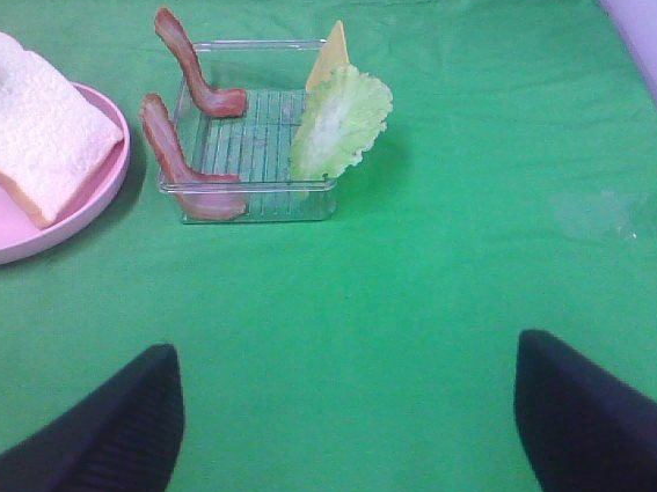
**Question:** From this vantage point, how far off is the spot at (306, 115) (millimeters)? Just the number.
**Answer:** 486

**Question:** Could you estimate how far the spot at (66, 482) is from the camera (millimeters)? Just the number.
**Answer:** 74

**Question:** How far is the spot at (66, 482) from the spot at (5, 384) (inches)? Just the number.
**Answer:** 13.8

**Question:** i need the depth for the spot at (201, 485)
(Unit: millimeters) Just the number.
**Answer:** 337

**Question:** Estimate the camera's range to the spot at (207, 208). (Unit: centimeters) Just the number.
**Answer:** 44.5

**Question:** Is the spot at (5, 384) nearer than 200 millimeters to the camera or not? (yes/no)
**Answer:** no

